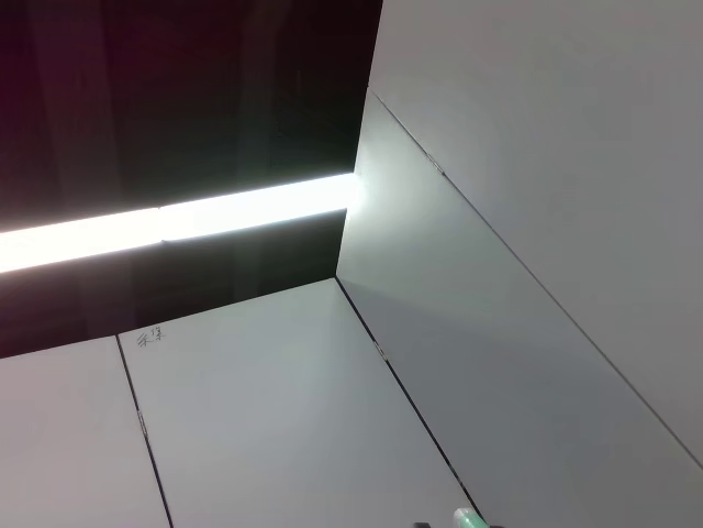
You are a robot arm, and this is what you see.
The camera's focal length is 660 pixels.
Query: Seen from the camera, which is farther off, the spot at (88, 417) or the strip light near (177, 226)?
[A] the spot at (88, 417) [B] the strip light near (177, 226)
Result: B
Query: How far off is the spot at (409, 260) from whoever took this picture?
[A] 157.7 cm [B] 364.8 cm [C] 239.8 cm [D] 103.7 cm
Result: D
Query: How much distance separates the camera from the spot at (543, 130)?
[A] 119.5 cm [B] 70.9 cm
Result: B
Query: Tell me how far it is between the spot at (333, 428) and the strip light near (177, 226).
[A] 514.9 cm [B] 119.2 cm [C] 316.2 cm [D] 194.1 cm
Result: B
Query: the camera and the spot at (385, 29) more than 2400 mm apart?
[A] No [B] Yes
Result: A
